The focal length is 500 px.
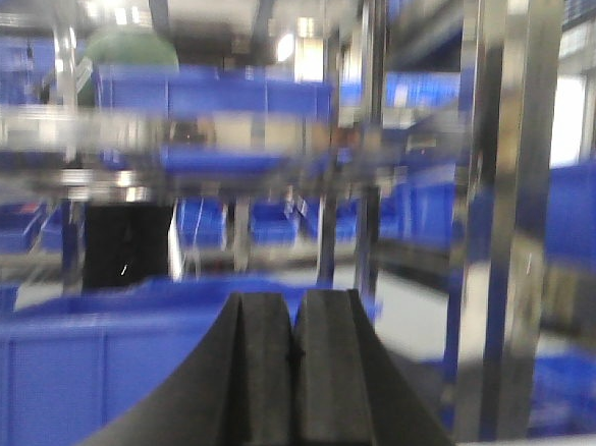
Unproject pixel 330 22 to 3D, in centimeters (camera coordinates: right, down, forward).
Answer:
(7.3, -45.3, 112.6)

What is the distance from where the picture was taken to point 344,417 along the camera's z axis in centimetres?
7.7

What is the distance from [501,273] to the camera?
695 mm

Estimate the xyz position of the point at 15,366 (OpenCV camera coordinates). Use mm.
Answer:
(-306, 155, 556)

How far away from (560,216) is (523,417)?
298mm

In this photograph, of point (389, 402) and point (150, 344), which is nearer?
point (389, 402)

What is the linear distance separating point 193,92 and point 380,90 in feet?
1.19

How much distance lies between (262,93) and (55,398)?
0.63 meters

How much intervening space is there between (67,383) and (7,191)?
0.46 m

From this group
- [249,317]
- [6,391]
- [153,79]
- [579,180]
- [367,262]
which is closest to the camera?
[249,317]

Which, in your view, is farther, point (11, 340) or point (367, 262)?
point (367, 262)

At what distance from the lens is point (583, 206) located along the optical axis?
28.78 inches

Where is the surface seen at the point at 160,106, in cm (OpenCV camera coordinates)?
(-25.5, -21.6, 92.5)

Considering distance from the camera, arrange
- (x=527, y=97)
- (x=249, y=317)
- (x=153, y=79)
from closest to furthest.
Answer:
(x=249, y=317), (x=527, y=97), (x=153, y=79)

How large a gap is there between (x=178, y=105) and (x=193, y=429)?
92.4 cm

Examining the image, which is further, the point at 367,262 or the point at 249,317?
the point at 367,262

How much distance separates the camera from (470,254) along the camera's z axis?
0.65 m

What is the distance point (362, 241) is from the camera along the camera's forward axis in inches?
49.01

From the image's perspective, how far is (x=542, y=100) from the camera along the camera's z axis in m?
0.66

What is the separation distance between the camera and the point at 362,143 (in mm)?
591

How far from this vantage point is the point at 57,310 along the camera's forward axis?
2.667 feet

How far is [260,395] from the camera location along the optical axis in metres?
0.08

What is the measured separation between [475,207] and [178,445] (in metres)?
0.62
